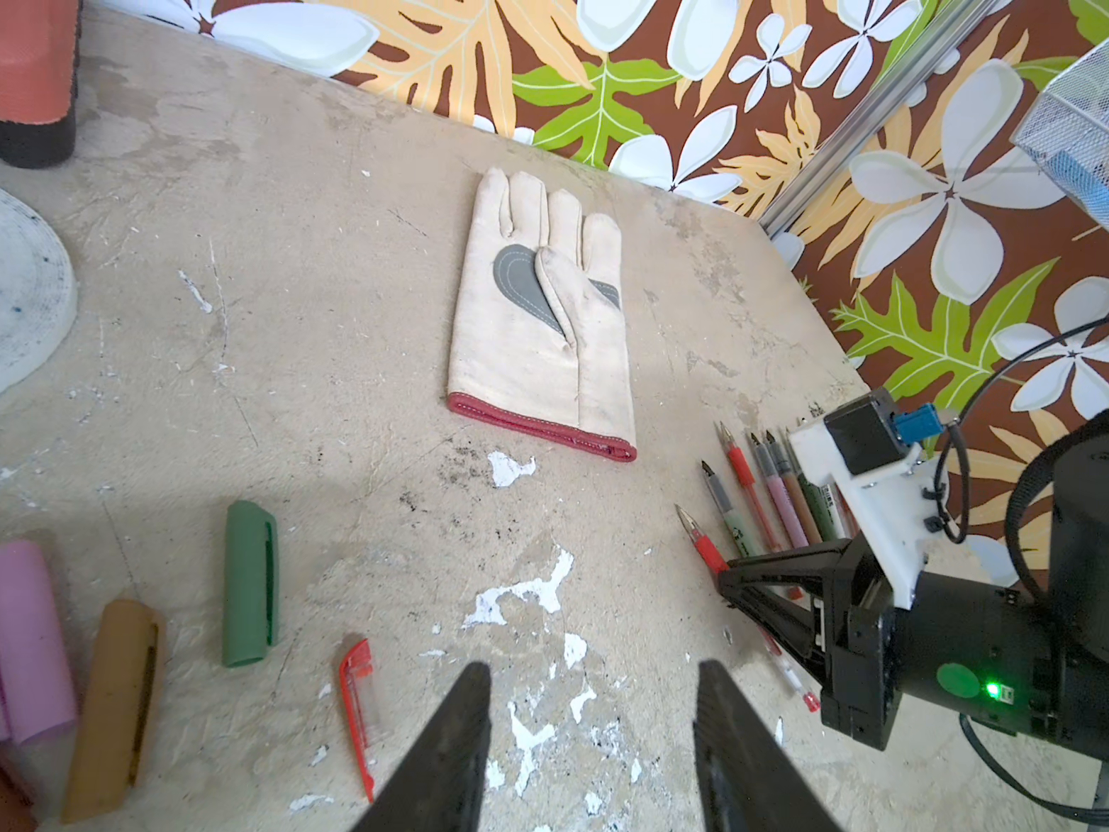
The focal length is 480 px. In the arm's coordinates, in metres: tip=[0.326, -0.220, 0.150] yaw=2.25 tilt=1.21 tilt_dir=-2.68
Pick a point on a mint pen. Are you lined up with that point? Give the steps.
Mint pen: pixel (746, 542)
Where the gripper would land if lowered vertically: (415, 768)
Offset right in the image ≈ 0.198 m
Offset up in the image ≈ 0.129 m
Image right, in the arm's axes = (cos(yaw), sin(yaw)) = (cos(2.25), sin(2.25)) = (-0.628, 0.778)
Image up, in the arm's axes = (-sin(yaw), cos(yaw)) = (-0.778, -0.628)
Move = offset right · image right + offset up · image up = 0.198 · (-0.628, 0.778) + 0.129 · (-0.778, -0.628) = (-0.225, 0.073) m
Goal = tip + move = (0.326, -0.220) + (-0.225, 0.073) = (0.101, -0.147) m
Length of the move = √((-0.225)² + 0.073²) = 0.237 m
Lined up (within 0.02 m)? 0.237 ≥ 0.02, so no
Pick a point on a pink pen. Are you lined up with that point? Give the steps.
Pink pen: pixel (760, 450)
Where the gripper would land if lowered vertically: (415, 768)
Offset right in the image ≈ 0.240 m
Offset up in the image ≈ 0.218 m
Image right, in the arm's axes = (cos(yaw), sin(yaw)) = (cos(2.25), sin(2.25)) = (-0.628, 0.778)
Image up, in the arm's axes = (-sin(yaw), cos(yaw)) = (-0.778, -0.628)
Move = offset right · image right + offset up · image up = 0.240 · (-0.628, 0.778) + 0.218 · (-0.778, -0.628) = (-0.320, 0.050) m
Goal = tip + move = (0.326, -0.220) + (-0.320, 0.050) = (0.006, -0.170) m
Length of the move = √((-0.320)² + 0.050²) = 0.324 m
Lined up (within 0.02 m)? 0.324 ≥ 0.02, so no
